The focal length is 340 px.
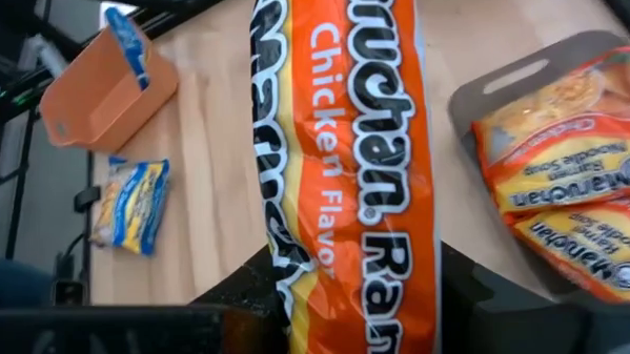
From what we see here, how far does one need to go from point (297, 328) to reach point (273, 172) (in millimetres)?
28

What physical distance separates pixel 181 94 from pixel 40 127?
230.0 cm

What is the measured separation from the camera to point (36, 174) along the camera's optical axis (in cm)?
203.8

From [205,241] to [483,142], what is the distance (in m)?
0.346

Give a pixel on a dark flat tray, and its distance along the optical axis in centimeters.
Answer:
[476, 91], 30.8 centimeters

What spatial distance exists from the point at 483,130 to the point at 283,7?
0.322 meters

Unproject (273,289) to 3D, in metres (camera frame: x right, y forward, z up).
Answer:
(-0.008, 0.065, -0.022)

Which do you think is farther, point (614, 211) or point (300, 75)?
point (614, 211)

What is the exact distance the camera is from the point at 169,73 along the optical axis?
1.703 feet

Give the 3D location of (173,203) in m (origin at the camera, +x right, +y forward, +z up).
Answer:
(-0.202, 0.478, -0.038)

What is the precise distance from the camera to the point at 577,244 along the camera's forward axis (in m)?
0.247

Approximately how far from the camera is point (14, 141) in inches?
87.78

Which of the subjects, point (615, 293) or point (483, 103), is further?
point (483, 103)

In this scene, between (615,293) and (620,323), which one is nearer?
(620,323)

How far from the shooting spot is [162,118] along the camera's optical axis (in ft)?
1.768

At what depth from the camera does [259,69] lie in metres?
0.067

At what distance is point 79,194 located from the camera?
0.547 m

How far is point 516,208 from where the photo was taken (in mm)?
300
